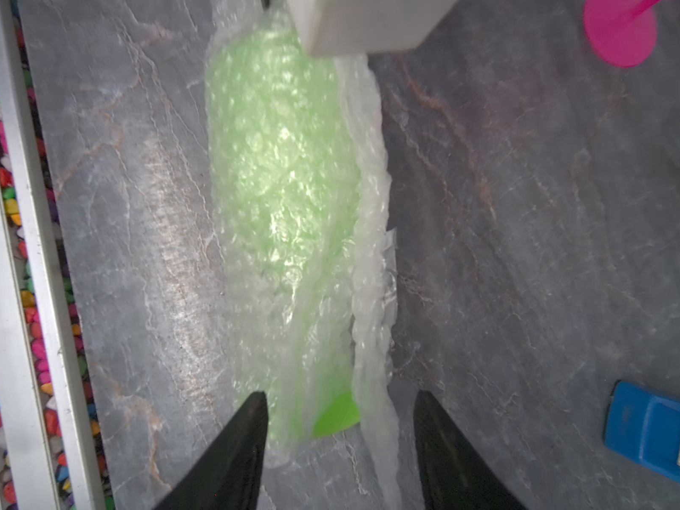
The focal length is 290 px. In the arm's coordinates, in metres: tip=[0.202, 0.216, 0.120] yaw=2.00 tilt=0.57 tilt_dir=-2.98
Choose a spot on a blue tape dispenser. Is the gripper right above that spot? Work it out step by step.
Blue tape dispenser: at (673, 441)
Spot straight below the gripper: (313, 338)
Gap right in the image ≈ 0.247 m
Gap up in the image ≈ -0.063 m
Image right, in the arm's axes = (cos(yaw), sin(yaw)) = (cos(2.00), sin(2.00)) = (-0.416, 0.909)
Image up, in the arm's axes = (-sin(yaw), cos(yaw)) = (-0.909, -0.416)
Move = gap right × image right + gap up × image up = 0.247 × (-0.416, 0.909) + (-0.063) × (-0.909, -0.416) = (-0.045, 0.251) m
Goal = tip + move = (0.202, 0.216) + (-0.045, 0.251) = (0.157, 0.467) m
Distance to move = √((-0.045)² + 0.251²) = 0.255 m
Lined up (within 0.02 m)? 0.255 ≥ 0.02, so no
